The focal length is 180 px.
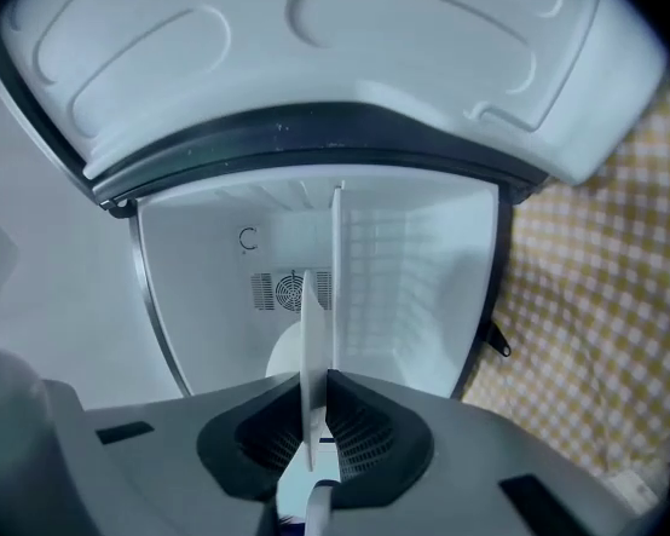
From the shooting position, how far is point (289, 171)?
0.496 ft

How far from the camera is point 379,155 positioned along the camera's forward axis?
0.132 metres

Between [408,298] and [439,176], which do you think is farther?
[408,298]

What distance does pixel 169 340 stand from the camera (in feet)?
0.614

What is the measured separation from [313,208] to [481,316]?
1.034 ft

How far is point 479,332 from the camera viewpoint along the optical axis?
202 millimetres

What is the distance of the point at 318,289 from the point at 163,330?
0.291m

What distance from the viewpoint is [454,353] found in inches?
9.19

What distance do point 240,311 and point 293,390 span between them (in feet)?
1.212

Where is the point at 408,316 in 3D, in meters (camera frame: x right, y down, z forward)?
(0.166, 0.107, 0.393)

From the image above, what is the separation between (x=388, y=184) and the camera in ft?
0.605

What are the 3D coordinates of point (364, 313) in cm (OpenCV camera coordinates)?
(6.9, 10.5, 41.2)

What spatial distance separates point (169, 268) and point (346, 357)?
0.414 metres

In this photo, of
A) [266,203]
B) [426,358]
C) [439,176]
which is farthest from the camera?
[426,358]

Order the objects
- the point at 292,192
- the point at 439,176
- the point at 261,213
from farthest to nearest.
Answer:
the point at 261,213, the point at 292,192, the point at 439,176

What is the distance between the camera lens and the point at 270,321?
406mm

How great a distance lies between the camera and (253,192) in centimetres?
19.0

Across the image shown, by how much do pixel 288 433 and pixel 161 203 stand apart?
25.8 centimetres

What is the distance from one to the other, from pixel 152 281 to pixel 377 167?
288 millimetres

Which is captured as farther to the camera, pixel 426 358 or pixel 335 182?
pixel 426 358

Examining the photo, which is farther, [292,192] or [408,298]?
[408,298]

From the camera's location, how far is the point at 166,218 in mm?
183

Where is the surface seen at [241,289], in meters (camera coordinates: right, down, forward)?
(-0.213, 0.048, 0.383)
